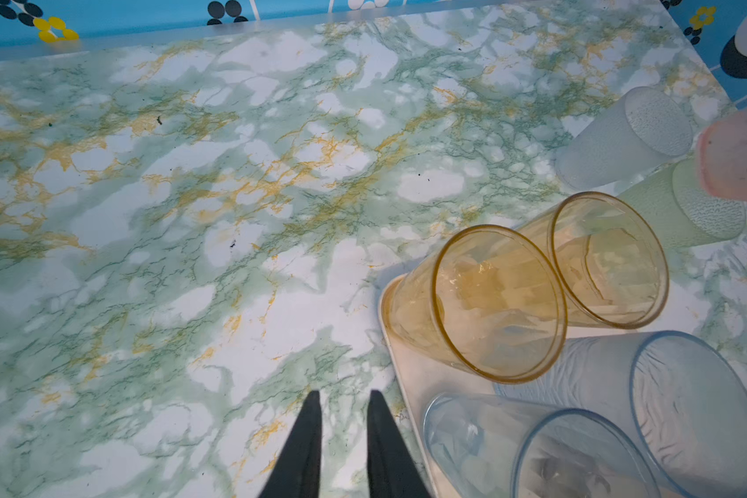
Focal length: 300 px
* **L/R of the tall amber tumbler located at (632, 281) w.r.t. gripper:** Right
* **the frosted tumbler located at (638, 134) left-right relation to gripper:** Right
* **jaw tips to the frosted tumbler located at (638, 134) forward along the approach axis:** 23.0 centimeters
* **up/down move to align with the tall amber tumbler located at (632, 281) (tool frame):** 3.2 centimeters down
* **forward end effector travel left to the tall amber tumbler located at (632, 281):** 10.6 centimeters
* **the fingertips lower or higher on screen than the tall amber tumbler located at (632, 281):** Lower
